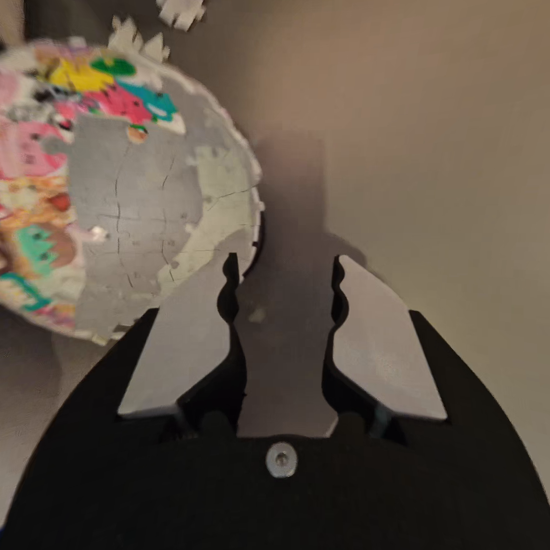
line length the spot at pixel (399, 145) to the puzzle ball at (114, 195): 16.6 cm
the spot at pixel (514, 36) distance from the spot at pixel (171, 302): 23.7 cm
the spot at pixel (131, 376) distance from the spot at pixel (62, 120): 7.3 cm
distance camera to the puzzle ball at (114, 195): 9.3 cm
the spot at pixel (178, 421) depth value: 6.2 cm
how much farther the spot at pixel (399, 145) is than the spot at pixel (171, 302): 7.5 cm
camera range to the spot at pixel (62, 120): 7.6 cm
